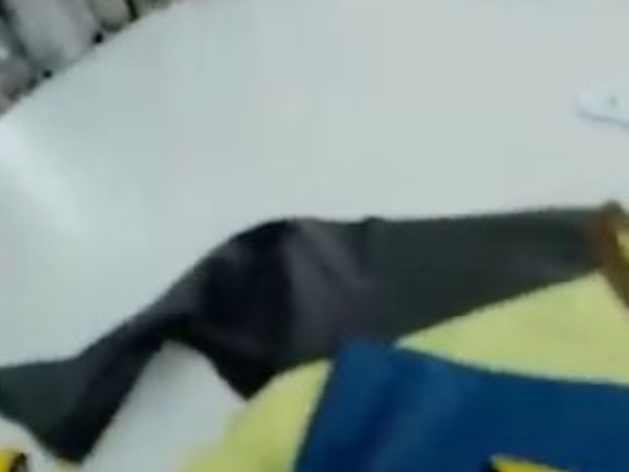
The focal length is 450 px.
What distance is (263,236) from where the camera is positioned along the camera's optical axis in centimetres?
27.4

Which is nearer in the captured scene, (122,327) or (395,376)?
(395,376)

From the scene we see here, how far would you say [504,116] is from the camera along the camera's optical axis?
0.318m

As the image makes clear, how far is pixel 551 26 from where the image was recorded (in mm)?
422

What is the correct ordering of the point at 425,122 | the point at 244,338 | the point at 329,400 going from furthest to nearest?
1. the point at 425,122
2. the point at 244,338
3. the point at 329,400

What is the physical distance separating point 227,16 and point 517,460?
1.025 metres

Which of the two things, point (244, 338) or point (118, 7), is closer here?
point (244, 338)

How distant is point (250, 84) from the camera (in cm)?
51.7

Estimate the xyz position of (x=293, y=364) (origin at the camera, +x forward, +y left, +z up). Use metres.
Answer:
(0.201, 0.009, -0.059)

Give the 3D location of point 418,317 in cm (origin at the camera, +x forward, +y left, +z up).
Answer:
(20.7, -5.0, -3.8)

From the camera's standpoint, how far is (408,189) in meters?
0.289

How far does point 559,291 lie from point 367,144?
193 mm

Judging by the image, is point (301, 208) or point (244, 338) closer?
point (244, 338)

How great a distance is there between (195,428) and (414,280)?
0.436 ft

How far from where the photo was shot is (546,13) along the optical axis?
1.478 ft

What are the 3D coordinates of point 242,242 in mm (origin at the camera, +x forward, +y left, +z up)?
(276, 45, -4)

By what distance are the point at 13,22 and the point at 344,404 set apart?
19.729ft

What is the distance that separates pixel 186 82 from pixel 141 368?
499mm

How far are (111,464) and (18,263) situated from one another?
11.43 inches

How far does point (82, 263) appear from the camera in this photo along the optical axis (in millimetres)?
342

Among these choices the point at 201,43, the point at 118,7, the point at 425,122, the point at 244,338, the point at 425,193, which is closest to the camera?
the point at 244,338

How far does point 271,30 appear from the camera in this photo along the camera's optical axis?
2.245 feet

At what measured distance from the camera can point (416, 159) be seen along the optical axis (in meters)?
0.309
